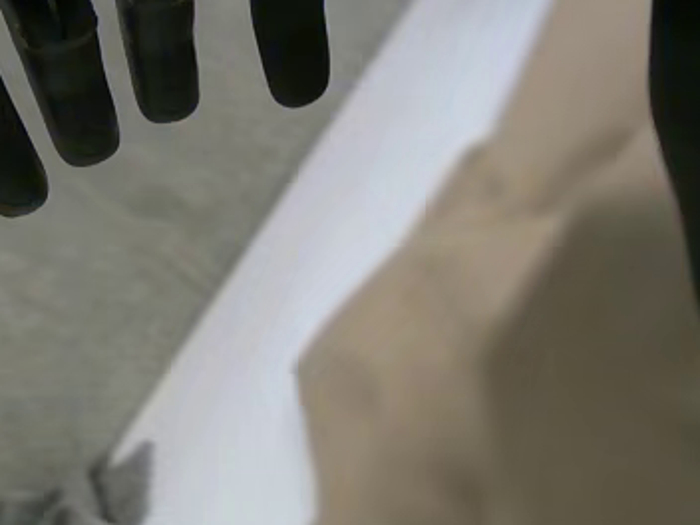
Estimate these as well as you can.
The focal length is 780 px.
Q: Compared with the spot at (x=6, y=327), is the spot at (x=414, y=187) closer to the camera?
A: yes
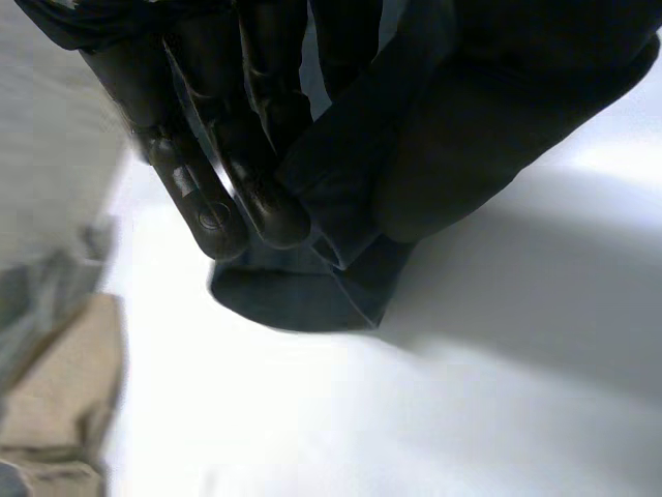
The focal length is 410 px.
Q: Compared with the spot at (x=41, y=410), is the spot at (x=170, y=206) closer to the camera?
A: no
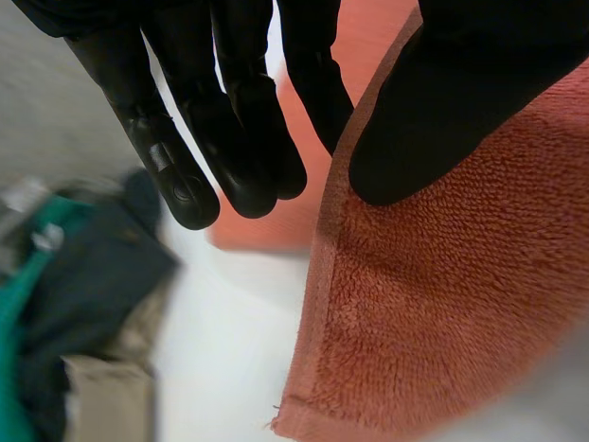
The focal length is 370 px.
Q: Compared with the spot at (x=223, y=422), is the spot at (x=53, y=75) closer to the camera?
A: no
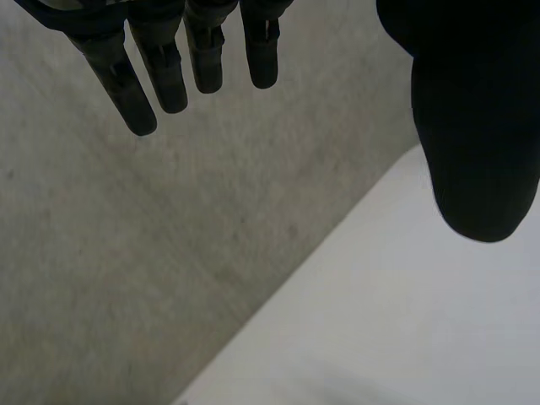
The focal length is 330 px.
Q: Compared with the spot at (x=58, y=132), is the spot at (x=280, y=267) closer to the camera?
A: no
